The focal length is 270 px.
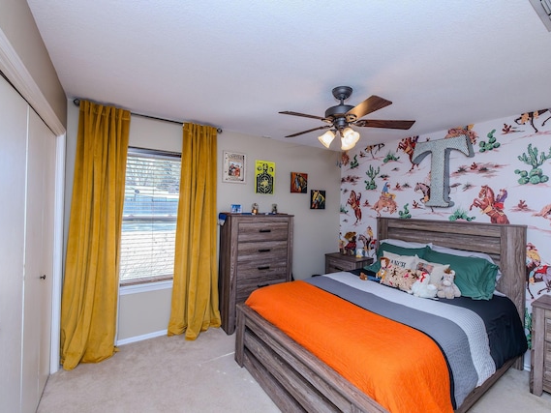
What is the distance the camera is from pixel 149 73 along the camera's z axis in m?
2.01

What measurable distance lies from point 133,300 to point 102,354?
1.75 feet

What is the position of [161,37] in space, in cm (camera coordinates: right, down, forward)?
(-65, -96, 156)

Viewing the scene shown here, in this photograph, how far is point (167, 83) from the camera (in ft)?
7.10

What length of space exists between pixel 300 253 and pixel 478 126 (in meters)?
2.73

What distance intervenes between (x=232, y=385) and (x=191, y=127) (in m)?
2.61

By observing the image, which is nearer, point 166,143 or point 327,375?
point 327,375

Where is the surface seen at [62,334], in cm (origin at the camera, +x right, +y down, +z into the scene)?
(-191, 115, 251)

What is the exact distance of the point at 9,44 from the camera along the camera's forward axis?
1135 millimetres

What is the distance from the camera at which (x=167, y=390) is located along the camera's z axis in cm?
219

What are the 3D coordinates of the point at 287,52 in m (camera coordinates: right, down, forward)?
(0.07, -0.95, 1.65)

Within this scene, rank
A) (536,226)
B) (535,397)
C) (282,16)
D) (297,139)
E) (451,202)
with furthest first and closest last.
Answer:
(297,139) > (451,202) > (536,226) > (535,397) > (282,16)

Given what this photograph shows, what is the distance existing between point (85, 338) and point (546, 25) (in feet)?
12.9

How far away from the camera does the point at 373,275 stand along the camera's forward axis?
3.03m

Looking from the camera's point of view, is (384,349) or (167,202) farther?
(167,202)

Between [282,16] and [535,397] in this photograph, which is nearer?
[282,16]

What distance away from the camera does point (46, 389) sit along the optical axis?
7.18 ft

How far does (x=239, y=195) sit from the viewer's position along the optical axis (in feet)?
11.6

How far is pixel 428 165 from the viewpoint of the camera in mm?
3290

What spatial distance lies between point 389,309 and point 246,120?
234 cm

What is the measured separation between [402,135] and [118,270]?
363cm

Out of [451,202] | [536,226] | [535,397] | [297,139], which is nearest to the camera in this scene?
[535,397]

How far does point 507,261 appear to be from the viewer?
98.9 inches
